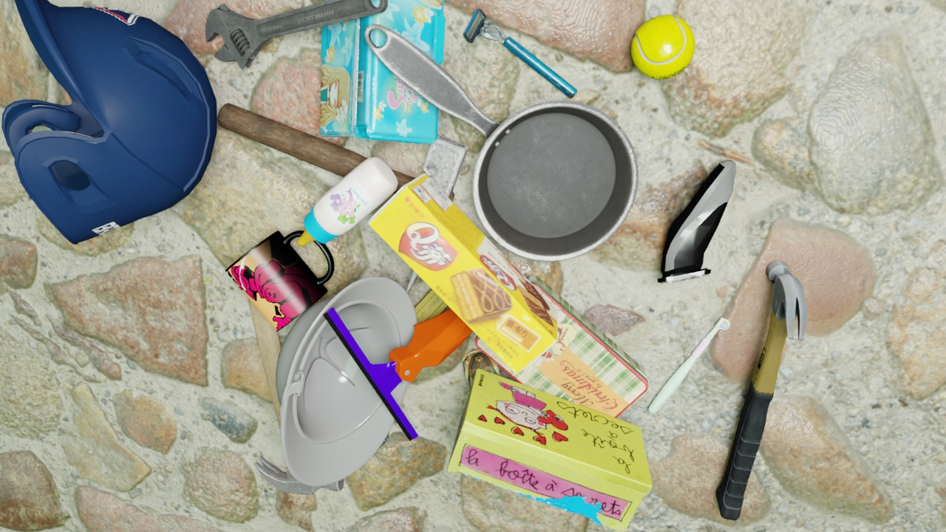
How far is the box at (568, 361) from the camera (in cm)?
85.4
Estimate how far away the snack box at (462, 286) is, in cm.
75.6
